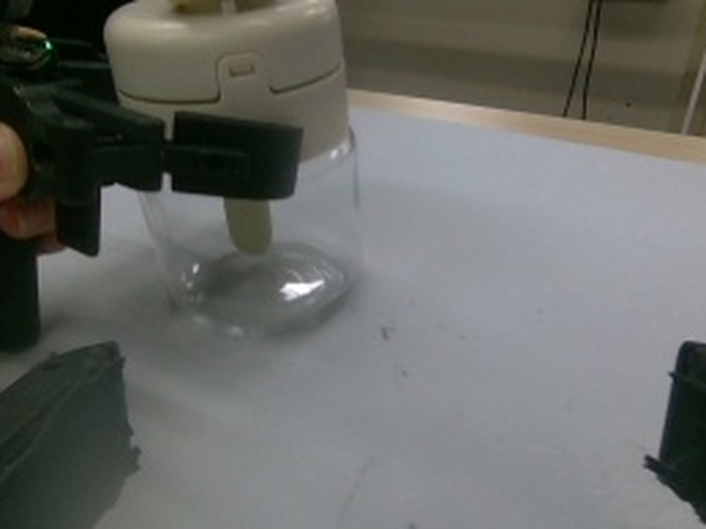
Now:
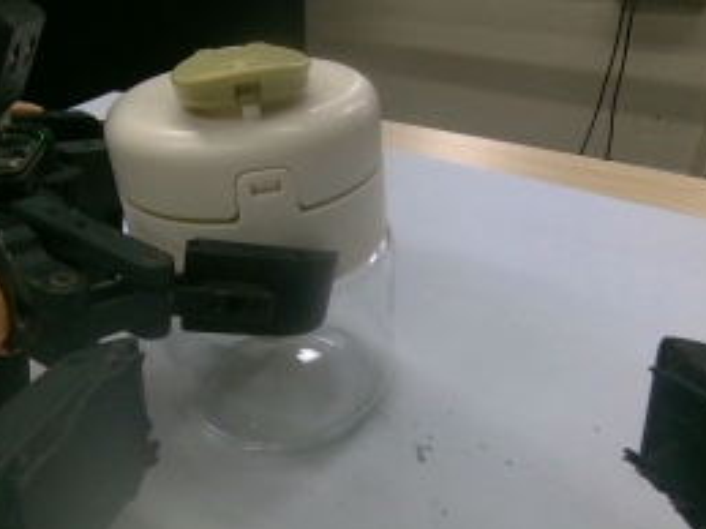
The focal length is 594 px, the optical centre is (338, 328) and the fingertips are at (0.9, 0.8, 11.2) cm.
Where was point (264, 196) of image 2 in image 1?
[241, 78]
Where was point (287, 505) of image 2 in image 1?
[267, 373]
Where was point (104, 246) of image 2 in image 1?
[105, 110]
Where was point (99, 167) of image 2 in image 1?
[96, 78]
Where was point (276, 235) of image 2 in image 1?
[251, 113]
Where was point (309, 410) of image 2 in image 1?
[286, 302]
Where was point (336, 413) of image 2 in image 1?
[309, 302]
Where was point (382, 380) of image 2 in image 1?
[352, 279]
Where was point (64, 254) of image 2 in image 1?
[72, 112]
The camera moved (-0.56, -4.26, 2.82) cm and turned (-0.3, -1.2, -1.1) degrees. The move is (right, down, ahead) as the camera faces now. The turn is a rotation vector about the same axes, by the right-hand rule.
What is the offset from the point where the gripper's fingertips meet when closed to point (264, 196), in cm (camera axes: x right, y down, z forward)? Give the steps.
In image 1: (241, 78)
Lens distortion: small
Corrected for the turn = (241, 78) rotated by (0.3, 1.2, 1.1) degrees = (258, 73)
Parallax in y = 73 - 196 = -123 px
Pixels from centre = 73 - 328 = -255 px
Depth = (focal length × move down - pixels from centre × move ahead) / parallax = (594 × (-4.26) - (-255) × 2.82) / (-123) = (-2530.44 - (-719.1)) / (-123) = -1811.34 / (-123) = 14.7 cm
Right of the camera = (x - centre x) × depth / focal length = (264 - 338) × 14.7 / 594 = -1.8 cm
Down from the camera = (y - centre y) × depth / focal length = (196 - 328) × 14.7 / 594 = -3.3 cm
Offset = (right, down, depth) - fingertips = (-1.8, -3.3, 14.7) - (0.9, 0.8, 11.2) = (-2.7, -4.1, 3.5) cm
Between the fingers? no
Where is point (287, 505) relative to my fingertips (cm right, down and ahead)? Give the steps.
In image 1: (267, 373)
Lens distortion: small
Corrected for the turn = (267, 373) rotated by (0.3, 1.2, 1.1) degrees = (279, 369)
Parallax in y = 369 - 505 = -136 px
Pixels from centre = 369 - 328 = 41 px
Depth = (focal length × move down - pixels from centre × move ahead) / parallax = (594 × (-4.26) - 41 × 2.82) / (-136) = (-2530.44 - 115.62) / (-136) = -2646.06 / (-136) = 19.5 cm
Right of the camera = (x - centre x) × depth / focal length = (287 - 338) × 19.5 / 594 = -1.7 cm
Down from the camera = (y - centre y) × depth / focal length = (505 - 328) × 19.5 / 594 = 5.8 cm
Offset = (right, down, depth) - fingertips = (-1.7, 5.8, 19.5) - (0.9, 0.8, 11.2) = (-2.6, 5.0, 8.3) cm
Between the fingers? no
